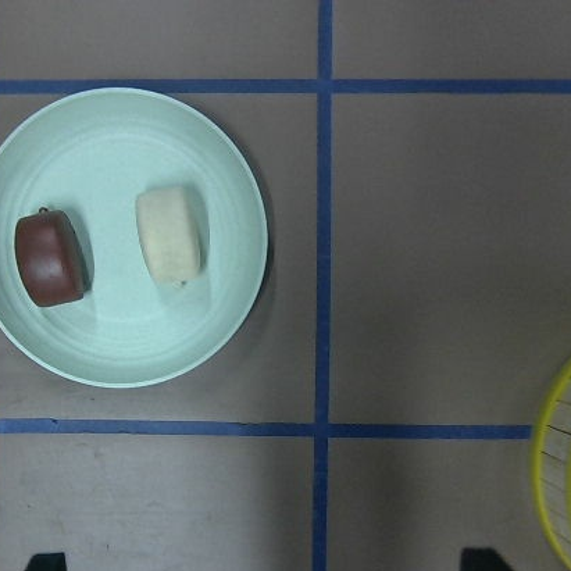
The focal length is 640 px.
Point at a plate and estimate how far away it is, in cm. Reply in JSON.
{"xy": [99, 146], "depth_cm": 44.8}
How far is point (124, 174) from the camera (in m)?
0.450
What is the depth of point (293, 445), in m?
0.458
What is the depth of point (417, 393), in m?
0.453
